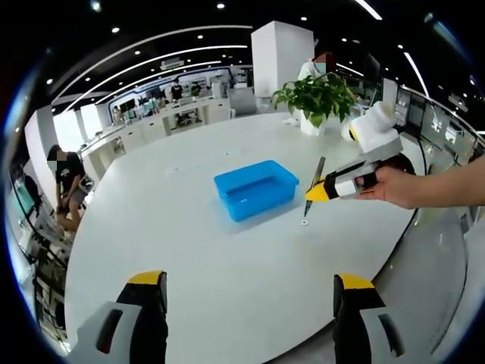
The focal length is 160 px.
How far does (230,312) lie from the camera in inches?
7.75

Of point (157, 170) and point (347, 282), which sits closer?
point (347, 282)

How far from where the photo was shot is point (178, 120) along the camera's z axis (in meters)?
3.669

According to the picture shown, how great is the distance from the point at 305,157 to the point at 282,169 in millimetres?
205

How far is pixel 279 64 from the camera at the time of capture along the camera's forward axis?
211.2 centimetres

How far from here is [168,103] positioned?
369.9cm

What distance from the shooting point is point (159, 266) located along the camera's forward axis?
0.257 meters

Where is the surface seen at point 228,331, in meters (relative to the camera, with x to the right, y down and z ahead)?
(-0.034, 0.202, 0.172)

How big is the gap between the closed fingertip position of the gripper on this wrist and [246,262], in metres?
0.163

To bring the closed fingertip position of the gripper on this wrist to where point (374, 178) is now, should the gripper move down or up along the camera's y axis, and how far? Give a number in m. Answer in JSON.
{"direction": "up", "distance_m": 0.085}

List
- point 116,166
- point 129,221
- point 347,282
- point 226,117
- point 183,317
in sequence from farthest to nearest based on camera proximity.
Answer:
point 226,117 → point 116,166 → point 129,221 → point 183,317 → point 347,282

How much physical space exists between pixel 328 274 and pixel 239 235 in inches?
7.38

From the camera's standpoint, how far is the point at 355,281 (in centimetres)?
8.0

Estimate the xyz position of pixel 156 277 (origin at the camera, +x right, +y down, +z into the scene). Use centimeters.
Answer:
(-6.4, 5.5, 8.4)

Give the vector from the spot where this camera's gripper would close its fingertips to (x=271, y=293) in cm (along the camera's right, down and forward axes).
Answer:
(2.9, 9.6, 10.4)

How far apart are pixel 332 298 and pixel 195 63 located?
5954 mm

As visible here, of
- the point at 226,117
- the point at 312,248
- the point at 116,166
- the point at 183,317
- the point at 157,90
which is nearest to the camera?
the point at 183,317

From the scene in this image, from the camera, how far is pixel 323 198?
244 millimetres

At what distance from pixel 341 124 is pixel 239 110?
1758 millimetres

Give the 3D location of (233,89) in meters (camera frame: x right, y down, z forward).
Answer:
(-0.267, -1.622, 2.055)

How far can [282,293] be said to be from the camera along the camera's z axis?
8.56 inches

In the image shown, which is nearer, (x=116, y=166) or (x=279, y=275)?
(x=279, y=275)

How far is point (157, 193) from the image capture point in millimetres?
441

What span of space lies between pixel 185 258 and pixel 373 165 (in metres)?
0.357

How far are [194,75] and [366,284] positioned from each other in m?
5.815

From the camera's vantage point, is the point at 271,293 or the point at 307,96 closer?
the point at 271,293

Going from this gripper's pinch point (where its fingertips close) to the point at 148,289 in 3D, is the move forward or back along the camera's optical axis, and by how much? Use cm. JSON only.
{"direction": "back", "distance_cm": 4.6}
